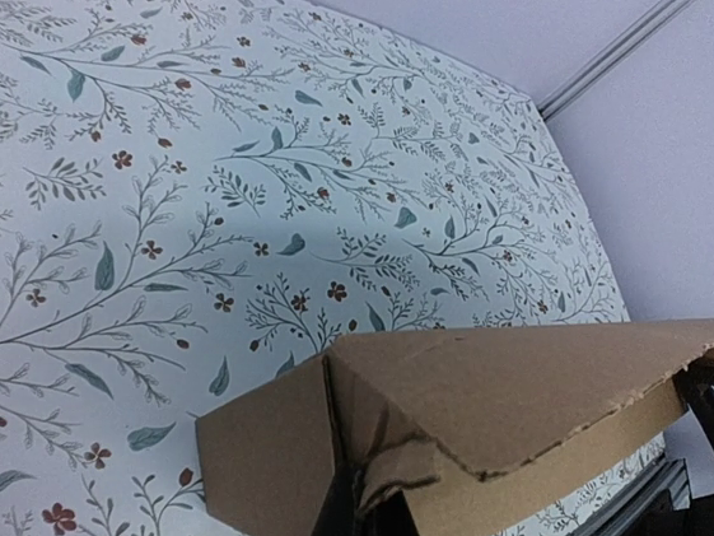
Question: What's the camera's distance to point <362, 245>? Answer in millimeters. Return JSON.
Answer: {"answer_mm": 378}

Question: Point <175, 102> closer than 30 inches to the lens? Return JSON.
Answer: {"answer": true}

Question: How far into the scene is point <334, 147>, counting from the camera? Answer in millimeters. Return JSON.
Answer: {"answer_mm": 414}

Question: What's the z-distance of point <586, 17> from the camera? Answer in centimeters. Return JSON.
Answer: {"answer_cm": 60.6}

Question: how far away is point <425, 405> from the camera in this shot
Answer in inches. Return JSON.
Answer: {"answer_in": 3.2}

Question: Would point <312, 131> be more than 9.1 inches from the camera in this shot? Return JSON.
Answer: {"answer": true}

